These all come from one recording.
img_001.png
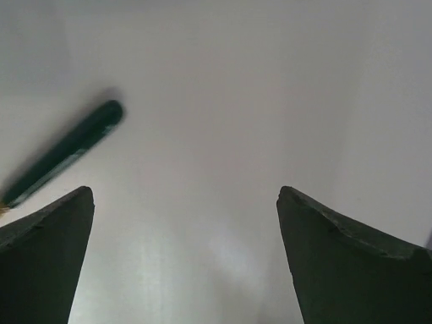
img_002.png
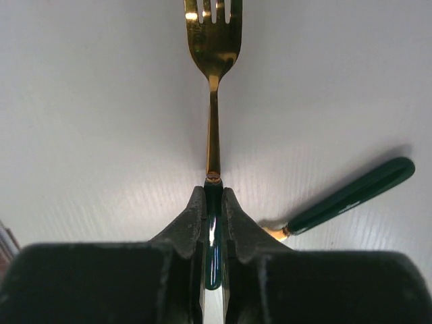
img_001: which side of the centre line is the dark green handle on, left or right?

left

